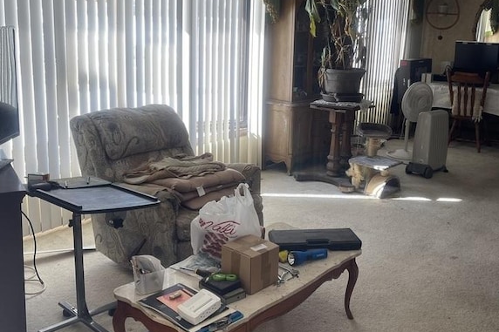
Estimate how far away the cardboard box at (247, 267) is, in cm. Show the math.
Edges: (249, 235), (249, 294)
Actual size ~ 22.6 cm
Apparent size = 294 - 235 = 59 px
Focal length ~ 560 px
Depth = focal length * actual size / apparent size = 560 * 22.6 / 59 = 214.5 cm
